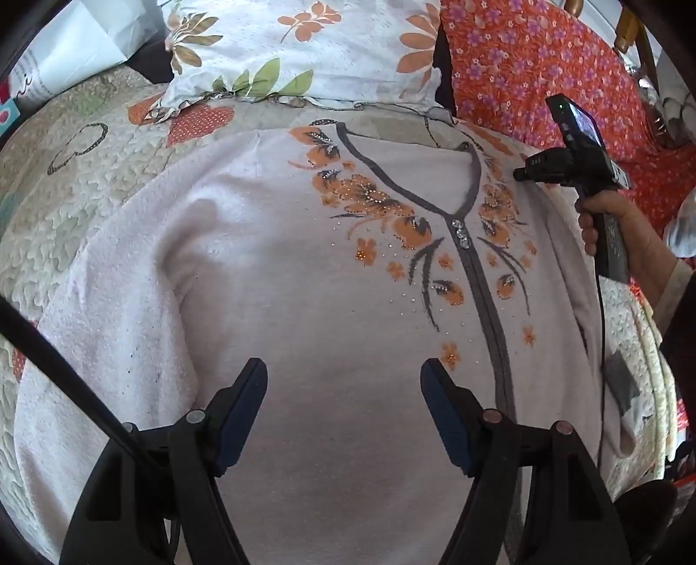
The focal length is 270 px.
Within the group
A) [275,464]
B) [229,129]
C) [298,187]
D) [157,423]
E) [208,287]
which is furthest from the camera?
[229,129]

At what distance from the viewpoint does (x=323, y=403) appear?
0.141m

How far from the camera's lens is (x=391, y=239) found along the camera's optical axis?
0.204 metres

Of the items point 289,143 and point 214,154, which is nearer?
point 214,154

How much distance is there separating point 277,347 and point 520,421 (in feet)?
0.601

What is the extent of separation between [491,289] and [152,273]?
25.1 centimetres

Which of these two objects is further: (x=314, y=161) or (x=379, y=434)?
(x=314, y=161)

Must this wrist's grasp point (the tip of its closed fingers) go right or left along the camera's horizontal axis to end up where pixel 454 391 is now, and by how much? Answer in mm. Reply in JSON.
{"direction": "right", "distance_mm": 39}

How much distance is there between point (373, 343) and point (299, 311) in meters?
0.050

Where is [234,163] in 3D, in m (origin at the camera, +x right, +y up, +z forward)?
(-0.105, 0.123, 0.220)

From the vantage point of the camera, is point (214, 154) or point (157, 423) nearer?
point (157, 423)

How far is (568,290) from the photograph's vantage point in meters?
0.240

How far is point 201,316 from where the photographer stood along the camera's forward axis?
0.500ft

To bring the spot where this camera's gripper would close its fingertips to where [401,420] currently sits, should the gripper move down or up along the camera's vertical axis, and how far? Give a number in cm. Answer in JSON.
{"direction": "down", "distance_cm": 4.0}

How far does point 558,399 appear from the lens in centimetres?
16.6

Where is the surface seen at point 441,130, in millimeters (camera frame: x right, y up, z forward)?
(143, 237, 323)

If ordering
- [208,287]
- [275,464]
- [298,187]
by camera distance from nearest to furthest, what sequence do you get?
[275,464] → [208,287] → [298,187]

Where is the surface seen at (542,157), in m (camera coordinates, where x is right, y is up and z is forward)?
(0.235, 0.159, 0.223)

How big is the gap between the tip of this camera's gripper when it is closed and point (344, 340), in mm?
31

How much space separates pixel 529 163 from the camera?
0.815 ft

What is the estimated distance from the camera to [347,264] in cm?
18.8

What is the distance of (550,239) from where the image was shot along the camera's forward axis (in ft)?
0.892

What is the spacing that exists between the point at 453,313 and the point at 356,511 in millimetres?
147

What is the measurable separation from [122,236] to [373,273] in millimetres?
205

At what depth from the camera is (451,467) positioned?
5.10 inches

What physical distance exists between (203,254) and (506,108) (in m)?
0.600

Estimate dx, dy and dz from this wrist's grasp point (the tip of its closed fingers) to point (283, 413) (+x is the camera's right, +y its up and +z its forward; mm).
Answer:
(-33, -32, 4)
